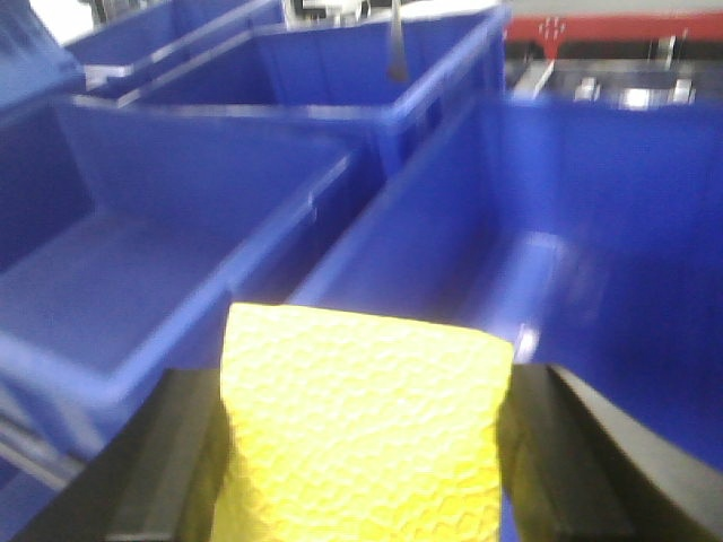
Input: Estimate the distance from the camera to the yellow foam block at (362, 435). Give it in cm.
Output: 10.9 cm
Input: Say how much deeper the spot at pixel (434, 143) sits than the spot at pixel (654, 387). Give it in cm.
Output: 7.6 cm
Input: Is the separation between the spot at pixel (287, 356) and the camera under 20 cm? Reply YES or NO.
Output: YES
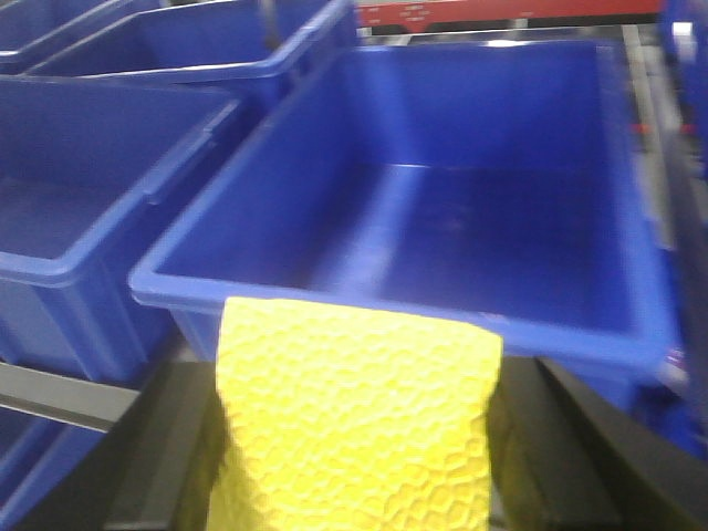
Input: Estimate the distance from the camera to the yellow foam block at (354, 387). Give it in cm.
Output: 10.7 cm
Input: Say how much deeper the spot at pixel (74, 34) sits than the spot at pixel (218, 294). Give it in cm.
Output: 54.4 cm
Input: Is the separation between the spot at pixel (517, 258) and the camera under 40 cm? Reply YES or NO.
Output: NO
